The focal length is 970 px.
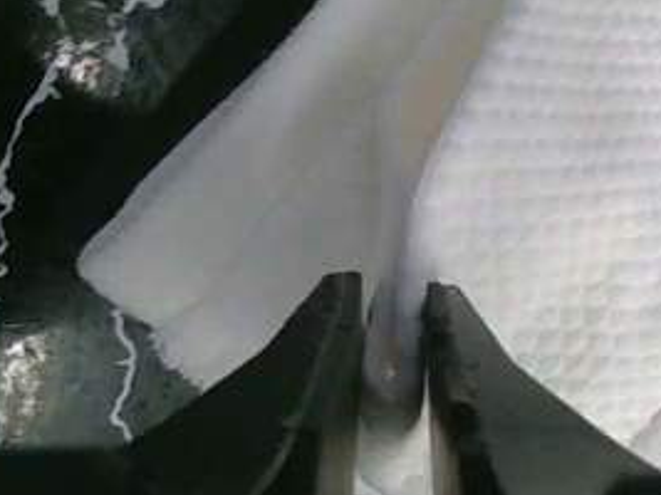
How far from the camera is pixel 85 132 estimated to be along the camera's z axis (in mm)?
165

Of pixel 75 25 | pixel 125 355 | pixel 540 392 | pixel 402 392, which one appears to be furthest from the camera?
pixel 125 355

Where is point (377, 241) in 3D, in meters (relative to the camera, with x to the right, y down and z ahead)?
(0.008, -0.001, 0.152)

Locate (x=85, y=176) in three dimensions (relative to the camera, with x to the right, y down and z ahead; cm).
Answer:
(-4.1, -1.2, 16.7)

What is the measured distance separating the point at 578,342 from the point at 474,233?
3.1 cm

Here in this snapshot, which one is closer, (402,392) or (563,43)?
(402,392)

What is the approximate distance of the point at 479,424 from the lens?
9.0cm

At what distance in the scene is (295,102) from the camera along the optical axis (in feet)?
0.526

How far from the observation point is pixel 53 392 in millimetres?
176

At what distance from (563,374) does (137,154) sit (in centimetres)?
8.4

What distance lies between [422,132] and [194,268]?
0.044 metres

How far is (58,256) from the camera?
6.68 inches

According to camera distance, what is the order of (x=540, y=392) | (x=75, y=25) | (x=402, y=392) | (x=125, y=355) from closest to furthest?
(x=540, y=392), (x=402, y=392), (x=75, y=25), (x=125, y=355)

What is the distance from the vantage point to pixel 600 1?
165 mm

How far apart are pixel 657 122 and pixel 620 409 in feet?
0.174

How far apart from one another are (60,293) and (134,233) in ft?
0.057

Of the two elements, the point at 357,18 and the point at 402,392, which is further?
the point at 357,18

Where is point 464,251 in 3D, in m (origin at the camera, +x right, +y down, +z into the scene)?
(0.022, 0.001, 0.156)

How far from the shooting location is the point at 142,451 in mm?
83

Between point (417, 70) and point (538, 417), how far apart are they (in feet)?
0.263

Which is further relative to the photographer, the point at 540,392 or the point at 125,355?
the point at 125,355

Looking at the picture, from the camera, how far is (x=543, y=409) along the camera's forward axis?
0.309 ft

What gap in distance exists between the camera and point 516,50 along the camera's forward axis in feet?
0.514
